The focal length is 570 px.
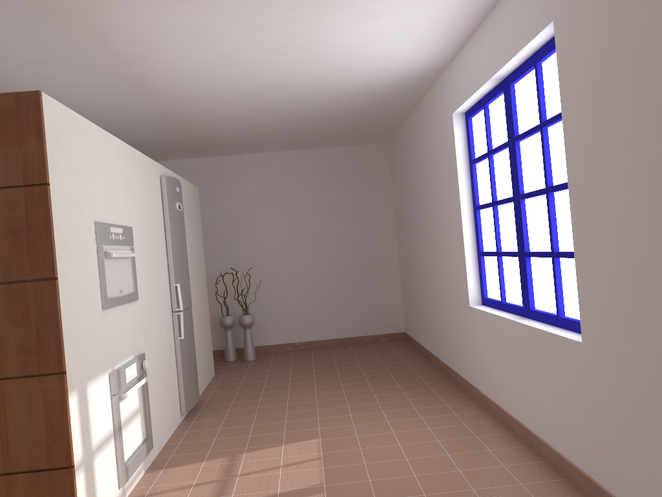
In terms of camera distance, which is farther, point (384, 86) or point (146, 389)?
point (384, 86)

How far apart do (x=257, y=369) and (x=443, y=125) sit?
3261 mm

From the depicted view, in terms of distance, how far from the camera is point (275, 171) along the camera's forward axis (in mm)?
7178

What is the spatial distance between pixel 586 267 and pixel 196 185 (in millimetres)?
5503

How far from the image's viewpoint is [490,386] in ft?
12.9

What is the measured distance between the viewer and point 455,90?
13.5ft

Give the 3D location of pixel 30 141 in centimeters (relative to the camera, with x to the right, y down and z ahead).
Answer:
(-127, -45, 242)

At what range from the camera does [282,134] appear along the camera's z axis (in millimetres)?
6162

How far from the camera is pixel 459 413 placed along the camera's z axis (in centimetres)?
399

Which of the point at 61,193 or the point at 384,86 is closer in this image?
the point at 61,193

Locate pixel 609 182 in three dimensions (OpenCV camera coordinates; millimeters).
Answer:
(1070, -254, 2199)

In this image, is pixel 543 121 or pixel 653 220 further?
pixel 543 121

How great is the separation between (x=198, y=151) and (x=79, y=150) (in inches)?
156

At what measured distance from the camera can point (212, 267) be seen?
7.13 metres

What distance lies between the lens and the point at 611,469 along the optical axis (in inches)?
93.8

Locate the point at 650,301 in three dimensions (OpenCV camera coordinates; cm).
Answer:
(112, 18, 201)

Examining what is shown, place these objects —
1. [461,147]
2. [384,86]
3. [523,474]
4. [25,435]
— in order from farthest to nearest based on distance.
[384,86] → [461,147] → [523,474] → [25,435]

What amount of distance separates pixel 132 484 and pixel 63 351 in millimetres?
1127

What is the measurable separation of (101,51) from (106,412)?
2053 mm

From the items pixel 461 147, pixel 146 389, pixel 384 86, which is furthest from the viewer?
pixel 384 86

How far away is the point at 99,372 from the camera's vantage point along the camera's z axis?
283 centimetres

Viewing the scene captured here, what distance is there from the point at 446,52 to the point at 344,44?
782 millimetres

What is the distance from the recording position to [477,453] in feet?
10.6
